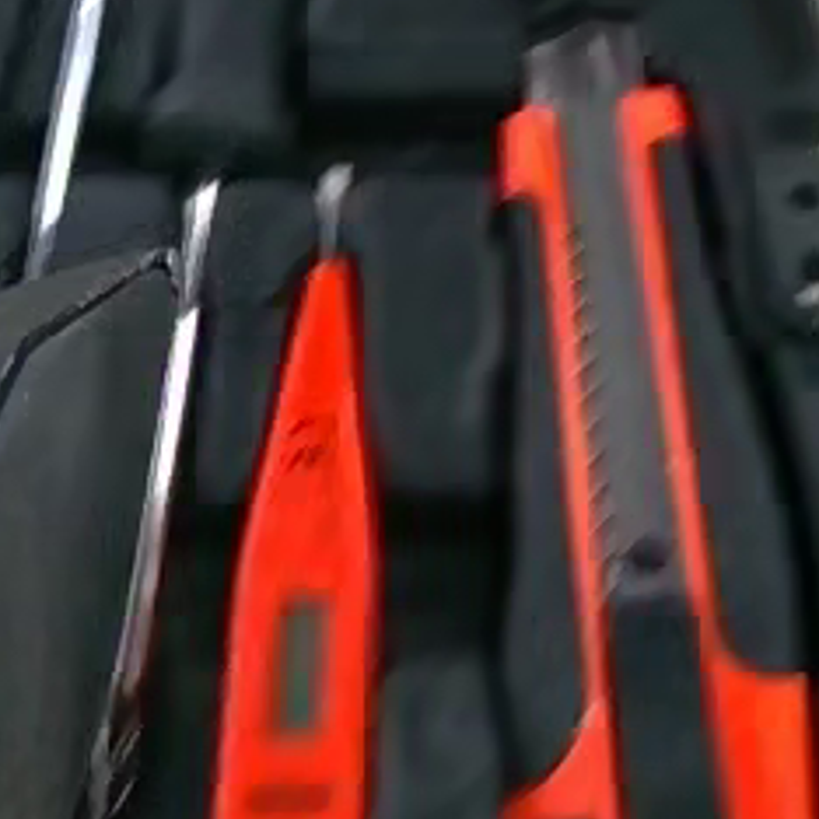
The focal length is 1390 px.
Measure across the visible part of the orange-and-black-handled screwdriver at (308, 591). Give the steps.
Actual size: about 1.7 cm
Edges: (237, 586), (377, 597)
Size in pixels = sqrt((377 - 237)^2 + (597 - 586)^2) = 140 px
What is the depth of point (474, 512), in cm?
18.6
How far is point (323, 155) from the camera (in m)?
0.226
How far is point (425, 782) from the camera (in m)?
0.161
